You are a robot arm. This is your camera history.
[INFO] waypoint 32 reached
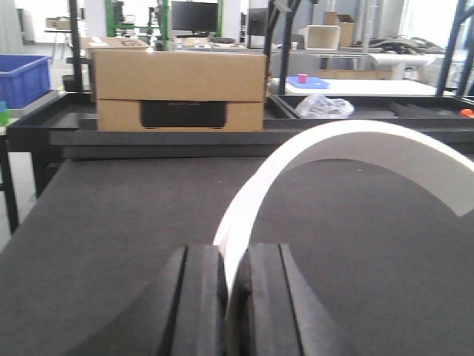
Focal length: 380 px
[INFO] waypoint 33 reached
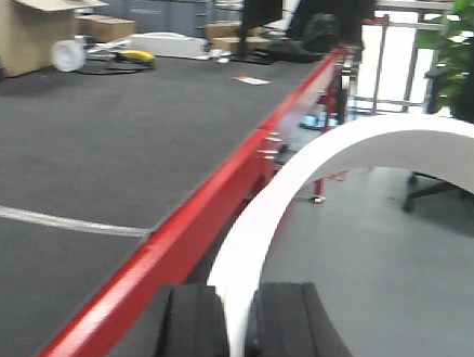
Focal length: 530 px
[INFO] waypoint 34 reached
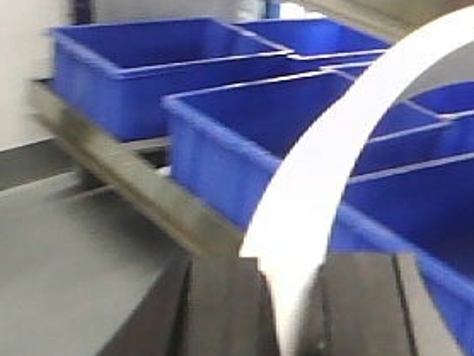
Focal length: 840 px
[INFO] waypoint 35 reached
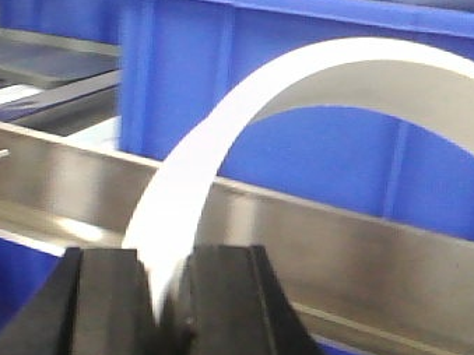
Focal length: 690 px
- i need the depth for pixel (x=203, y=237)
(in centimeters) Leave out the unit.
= 55.5
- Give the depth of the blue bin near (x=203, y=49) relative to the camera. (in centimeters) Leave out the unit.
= 54.2
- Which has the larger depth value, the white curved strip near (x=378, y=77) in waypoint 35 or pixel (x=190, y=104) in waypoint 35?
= pixel (x=190, y=104) in waypoint 35
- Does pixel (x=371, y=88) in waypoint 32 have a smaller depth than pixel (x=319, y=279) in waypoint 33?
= Nope.
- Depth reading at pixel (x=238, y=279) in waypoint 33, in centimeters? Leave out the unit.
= 11.5
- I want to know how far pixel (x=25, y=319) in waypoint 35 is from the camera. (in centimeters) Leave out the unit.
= 9.3
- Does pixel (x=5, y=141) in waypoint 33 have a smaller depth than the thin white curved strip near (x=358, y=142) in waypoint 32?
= Nope.
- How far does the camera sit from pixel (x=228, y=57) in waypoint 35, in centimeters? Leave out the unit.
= 53.4
